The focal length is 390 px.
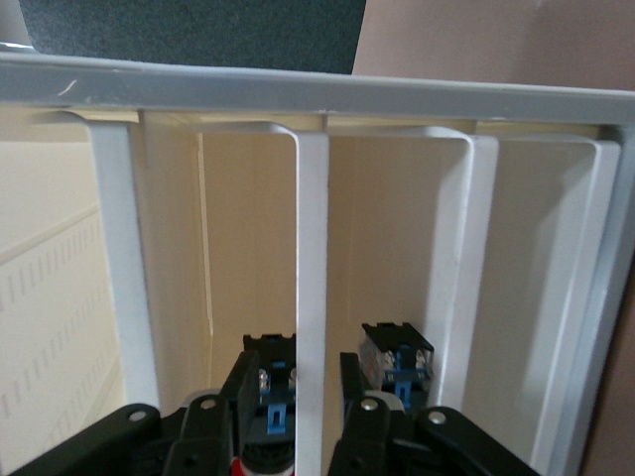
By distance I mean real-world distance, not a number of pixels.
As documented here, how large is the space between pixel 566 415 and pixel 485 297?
7.3 cm

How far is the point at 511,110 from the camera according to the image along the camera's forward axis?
0.471ft

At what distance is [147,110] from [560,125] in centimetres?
16.5

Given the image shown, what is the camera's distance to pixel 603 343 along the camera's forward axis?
0.190 m

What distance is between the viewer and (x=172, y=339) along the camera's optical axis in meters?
0.177

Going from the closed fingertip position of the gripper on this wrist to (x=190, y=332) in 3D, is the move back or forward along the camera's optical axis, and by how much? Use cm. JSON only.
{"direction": "forward", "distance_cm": 6.8}

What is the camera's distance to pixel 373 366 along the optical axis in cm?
20.2

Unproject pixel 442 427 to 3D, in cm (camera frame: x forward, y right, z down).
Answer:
(10.4, 3.3, 5.1)

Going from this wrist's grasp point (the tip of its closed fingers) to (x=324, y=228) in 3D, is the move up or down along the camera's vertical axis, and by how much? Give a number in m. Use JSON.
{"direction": "up", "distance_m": 0.067}

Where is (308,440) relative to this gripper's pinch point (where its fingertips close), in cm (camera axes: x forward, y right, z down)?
(0.2, 0.5, 2.4)

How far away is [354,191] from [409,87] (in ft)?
0.417

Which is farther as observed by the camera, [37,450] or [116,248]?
[37,450]

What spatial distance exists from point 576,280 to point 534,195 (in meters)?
0.046

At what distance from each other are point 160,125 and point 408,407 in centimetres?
17.5

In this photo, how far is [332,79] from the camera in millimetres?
125

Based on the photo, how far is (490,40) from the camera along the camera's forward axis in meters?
0.280

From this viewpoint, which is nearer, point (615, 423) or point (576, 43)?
point (615, 423)

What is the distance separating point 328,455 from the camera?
0.576ft

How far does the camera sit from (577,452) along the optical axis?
8.20 inches

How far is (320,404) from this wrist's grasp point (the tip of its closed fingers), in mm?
12

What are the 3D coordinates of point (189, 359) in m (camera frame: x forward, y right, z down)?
(0.223, -0.076, 0.068)

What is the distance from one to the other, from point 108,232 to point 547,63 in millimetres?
256

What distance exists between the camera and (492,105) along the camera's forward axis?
141 mm

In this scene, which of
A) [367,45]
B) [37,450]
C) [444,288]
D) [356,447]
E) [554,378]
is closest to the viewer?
[356,447]

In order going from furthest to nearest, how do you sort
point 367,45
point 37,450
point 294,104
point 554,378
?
point 367,45, point 37,450, point 554,378, point 294,104

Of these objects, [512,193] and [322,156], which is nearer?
[322,156]

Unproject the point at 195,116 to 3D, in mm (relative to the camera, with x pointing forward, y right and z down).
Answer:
(140, -46, -46)
